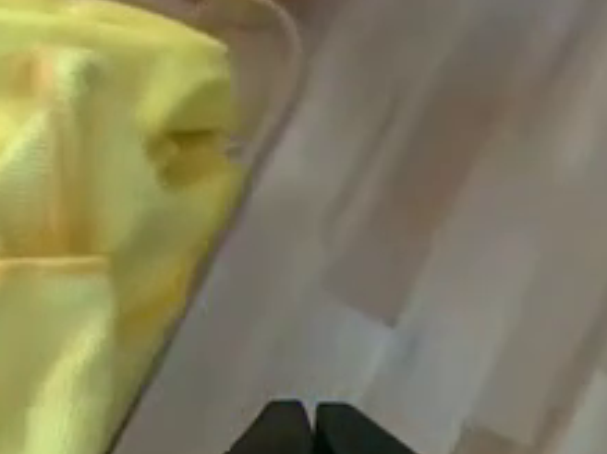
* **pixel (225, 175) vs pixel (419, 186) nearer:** pixel (225, 175)
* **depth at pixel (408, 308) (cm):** 40
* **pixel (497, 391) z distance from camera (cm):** 40
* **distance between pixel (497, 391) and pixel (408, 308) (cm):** 5
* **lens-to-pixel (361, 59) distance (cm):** 45
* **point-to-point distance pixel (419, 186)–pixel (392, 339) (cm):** 8
